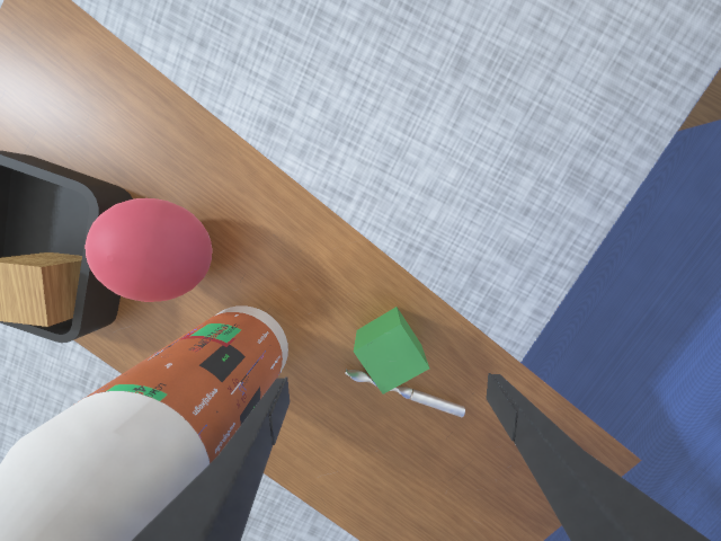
Input: Can you tell how far the block located at [390, 351] is from the camera?
Output: Maybe 7.7 in.
Input: Can you tell how far the ball located at [149, 249] is from the camera?
Output: Maybe 6.5 in.
Input: Can you tell how far the tray located at [58, 231] is from the camera?
Output: Maybe 8.9 in.
Input: Can you tell how far the bottle located at [140, 434] is from the camera?
Output: Maybe 4.2 in.
Input: Can you tell how far the point at [86, 40] is from the camera?
Output: Maybe 7.9 in.
Input: Can you tell how far the point at [81, 220] is from the camera?
Output: Maybe 8.8 in.
Input: In the actual world, the point at [81, 220] is how far from the bottle located at [140, 434]?
Output: About 7.9 in.
